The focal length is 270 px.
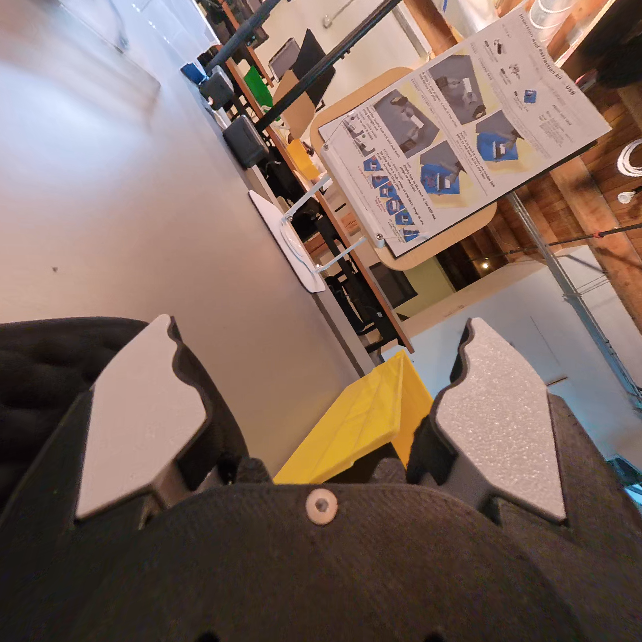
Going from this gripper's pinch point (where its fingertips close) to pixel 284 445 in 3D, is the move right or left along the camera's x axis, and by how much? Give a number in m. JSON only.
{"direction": "left", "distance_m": 0.029}

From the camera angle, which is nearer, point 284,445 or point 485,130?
point 284,445

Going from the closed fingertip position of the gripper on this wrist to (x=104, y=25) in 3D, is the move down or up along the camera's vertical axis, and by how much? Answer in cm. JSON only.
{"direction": "up", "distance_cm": 32.1}

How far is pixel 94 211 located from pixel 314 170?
83.15 inches

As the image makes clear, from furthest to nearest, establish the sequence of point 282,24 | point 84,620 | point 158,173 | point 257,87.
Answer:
point 282,24
point 257,87
point 158,173
point 84,620

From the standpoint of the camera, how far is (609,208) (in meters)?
3.211

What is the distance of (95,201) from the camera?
0.175 metres

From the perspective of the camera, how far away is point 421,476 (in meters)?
0.157

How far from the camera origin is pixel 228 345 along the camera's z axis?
220 mm

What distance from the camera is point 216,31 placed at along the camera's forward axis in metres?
1.895

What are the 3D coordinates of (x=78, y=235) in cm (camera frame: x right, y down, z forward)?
(-13.8, -4.9, 15.3)

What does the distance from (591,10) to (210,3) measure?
287.6 cm

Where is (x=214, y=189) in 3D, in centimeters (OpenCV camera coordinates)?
(-14.5, -17.8, 36.6)

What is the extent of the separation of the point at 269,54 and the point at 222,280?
549.3 cm

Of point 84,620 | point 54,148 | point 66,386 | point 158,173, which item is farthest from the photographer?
point 158,173

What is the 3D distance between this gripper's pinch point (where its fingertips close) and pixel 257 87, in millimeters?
2372

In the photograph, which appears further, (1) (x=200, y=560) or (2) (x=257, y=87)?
(2) (x=257, y=87)

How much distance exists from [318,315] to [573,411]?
5603mm

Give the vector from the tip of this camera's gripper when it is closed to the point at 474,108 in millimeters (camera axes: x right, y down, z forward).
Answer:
(280, -379, 346)

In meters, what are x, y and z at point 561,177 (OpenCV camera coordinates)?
(2.941, -1.749, 3.289)

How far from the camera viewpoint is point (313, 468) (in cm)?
15.4

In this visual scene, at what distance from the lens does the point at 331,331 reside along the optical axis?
0.507 metres

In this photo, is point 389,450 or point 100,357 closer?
point 100,357

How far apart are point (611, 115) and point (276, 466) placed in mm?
4338

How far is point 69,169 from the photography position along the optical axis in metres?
0.171

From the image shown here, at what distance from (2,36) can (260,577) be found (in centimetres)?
33.7

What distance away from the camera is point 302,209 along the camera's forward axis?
2107 mm
